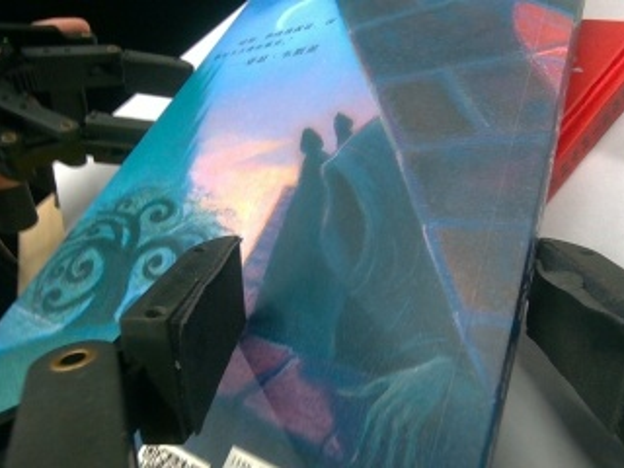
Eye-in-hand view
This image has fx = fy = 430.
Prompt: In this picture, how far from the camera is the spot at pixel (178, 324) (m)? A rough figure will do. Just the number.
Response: 0.07

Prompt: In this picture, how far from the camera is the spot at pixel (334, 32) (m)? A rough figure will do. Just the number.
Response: 0.18

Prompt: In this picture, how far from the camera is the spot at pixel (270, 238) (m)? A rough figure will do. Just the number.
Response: 0.11

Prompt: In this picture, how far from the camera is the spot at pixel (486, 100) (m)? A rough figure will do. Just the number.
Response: 0.10

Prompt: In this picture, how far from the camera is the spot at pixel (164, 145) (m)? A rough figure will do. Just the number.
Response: 0.19

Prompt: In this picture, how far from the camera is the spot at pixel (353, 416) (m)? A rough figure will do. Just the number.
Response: 0.07

